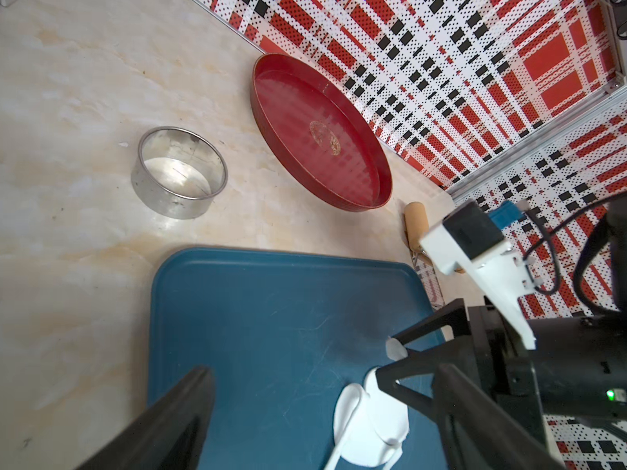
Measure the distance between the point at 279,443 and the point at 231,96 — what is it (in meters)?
0.37

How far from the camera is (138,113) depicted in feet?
0.84

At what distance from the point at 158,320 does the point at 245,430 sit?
0.09 m

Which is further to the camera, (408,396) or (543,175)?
(543,175)

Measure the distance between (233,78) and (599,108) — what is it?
851 mm

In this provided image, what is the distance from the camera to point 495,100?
63.7 cm

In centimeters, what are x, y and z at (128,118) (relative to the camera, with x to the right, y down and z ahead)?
(-17.1, -10.1, 24.6)

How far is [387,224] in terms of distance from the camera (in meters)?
0.47

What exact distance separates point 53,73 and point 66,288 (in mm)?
178

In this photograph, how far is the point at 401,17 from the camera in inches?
19.61

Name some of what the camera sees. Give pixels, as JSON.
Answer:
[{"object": "small metal ring", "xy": [179, 174]}]

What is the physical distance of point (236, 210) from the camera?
27.6 centimetres

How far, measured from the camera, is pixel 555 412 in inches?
6.14

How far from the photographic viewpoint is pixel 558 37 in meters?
0.53

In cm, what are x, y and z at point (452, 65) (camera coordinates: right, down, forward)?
(30.9, -35.2, 57.4)

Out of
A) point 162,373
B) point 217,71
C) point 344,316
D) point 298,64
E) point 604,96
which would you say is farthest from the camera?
point 604,96

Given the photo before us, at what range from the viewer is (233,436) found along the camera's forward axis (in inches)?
7.13

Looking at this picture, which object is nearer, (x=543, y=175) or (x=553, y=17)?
(x=553, y=17)
